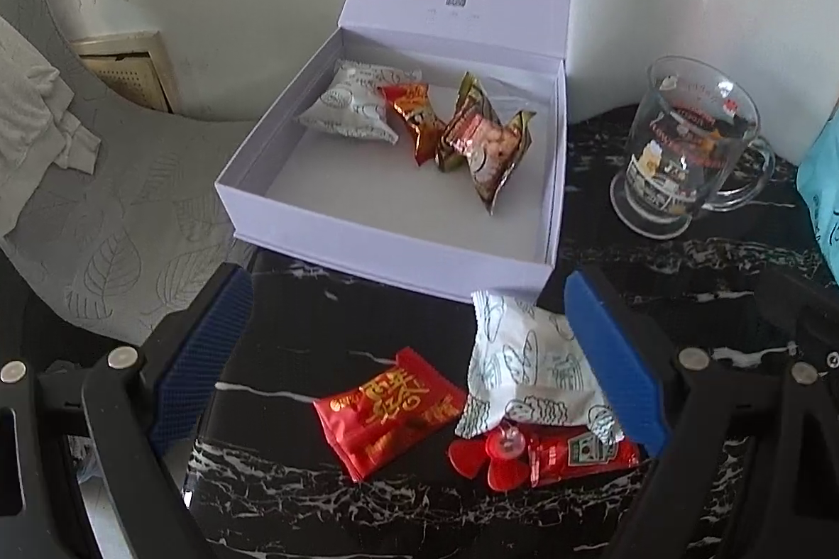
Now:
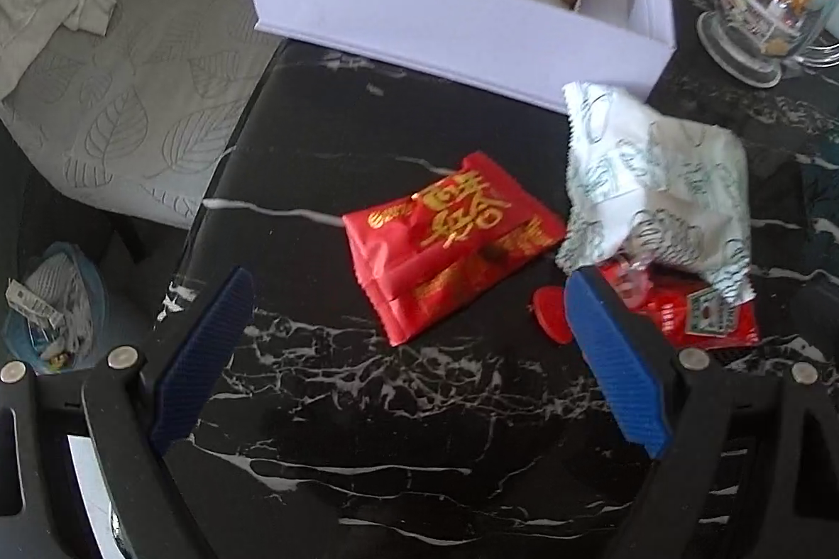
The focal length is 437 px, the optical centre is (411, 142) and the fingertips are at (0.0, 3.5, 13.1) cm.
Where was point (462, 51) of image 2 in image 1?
[395, 267]
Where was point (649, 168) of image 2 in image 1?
[522, 369]
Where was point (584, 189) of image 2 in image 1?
[481, 377]
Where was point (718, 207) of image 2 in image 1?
[583, 386]
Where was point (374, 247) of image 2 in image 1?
[335, 422]
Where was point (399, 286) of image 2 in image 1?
[354, 446]
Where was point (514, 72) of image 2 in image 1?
[436, 280]
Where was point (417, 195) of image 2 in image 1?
[362, 388]
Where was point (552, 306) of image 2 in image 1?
[461, 454]
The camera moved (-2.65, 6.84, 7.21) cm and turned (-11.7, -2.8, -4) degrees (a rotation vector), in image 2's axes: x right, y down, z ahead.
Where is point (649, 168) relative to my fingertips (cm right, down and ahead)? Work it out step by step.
In image 1: (522, 369)
Lens distortion: too large to triangulate
Estimated depth ≈ 14.2 cm
Right of the camera ≈ 8.6 cm
Down from the camera ≈ 0.9 cm
Offset = (right, down, depth) - fingertips = (8.6, 0.9, 14.2) - (0.0, 3.5, 13.1) = (8.6, -2.6, 1.1) cm
Between the fingers? no
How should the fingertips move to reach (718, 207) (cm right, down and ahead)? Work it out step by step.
In image 1: (583, 386)
Lens distortion: too large to triangulate
Estimated depth ≈ 13.6 cm
Right of the camera ≈ 11.8 cm
Down from the camera ≈ 2.5 cm
Offset = (right, down, depth) - fingertips = (11.8, 2.5, 13.6) - (0.0, 3.5, 13.1) = (11.8, -1.0, 0.5) cm
Between the fingers? no
